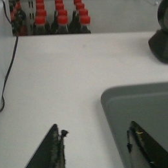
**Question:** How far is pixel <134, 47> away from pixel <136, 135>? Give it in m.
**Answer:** 0.497

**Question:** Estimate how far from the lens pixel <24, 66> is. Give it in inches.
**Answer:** 19.5

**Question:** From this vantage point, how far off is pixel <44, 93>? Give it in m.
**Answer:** 0.425

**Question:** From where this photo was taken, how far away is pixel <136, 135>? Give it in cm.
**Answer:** 9.2

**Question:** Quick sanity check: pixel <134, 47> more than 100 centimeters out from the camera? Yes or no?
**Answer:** No.

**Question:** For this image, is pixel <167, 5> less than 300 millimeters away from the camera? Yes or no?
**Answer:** No.

